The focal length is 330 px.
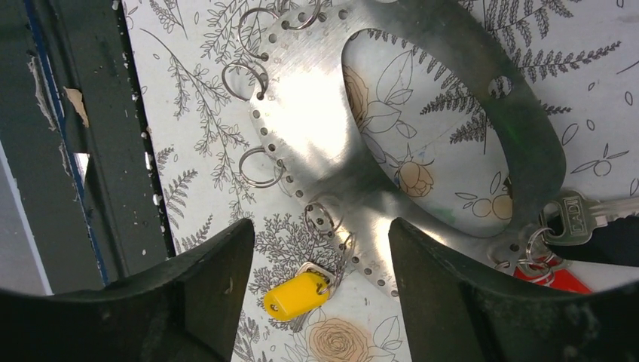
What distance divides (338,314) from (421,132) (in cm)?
11.8

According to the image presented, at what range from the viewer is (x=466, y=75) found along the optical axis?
5.67 inches

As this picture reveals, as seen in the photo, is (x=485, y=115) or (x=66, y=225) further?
(x=66, y=225)

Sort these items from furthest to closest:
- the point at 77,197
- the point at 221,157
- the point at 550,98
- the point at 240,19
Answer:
1. the point at 77,197
2. the point at 221,157
3. the point at 240,19
4. the point at 550,98

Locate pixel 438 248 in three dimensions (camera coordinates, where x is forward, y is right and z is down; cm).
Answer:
(10.5, 3.7, 2.1)

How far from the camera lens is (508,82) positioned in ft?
0.461

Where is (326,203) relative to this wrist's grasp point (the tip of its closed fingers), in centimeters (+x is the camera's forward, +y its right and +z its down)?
(2.8, 0.3, -0.8)

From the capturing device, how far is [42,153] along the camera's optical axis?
0.219 meters

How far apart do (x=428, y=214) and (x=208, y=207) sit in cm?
12.9

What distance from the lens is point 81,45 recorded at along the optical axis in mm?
192

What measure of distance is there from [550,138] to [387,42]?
0.083 m

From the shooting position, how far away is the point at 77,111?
8.10 inches

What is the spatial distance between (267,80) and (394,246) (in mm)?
104

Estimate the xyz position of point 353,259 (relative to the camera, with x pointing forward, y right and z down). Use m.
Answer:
(0.184, 0.018, 0.042)

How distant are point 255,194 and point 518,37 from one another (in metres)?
0.149

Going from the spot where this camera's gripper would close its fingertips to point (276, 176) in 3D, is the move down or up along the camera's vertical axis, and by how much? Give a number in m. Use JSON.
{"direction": "up", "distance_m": 0.023}

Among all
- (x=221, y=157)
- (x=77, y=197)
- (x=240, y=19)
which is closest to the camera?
(x=240, y=19)

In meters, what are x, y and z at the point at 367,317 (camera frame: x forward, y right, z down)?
(0.193, 0.027, 0.079)

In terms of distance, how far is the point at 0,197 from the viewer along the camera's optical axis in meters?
0.244

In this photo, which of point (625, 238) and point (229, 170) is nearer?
point (625, 238)

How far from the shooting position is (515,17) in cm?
13.4

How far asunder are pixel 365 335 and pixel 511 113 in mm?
146

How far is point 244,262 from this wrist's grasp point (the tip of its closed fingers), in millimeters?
38

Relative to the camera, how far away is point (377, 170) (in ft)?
0.547

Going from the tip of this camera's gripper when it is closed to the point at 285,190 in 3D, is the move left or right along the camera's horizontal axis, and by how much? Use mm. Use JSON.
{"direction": "left", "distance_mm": 20}

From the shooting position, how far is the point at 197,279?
0.084 m
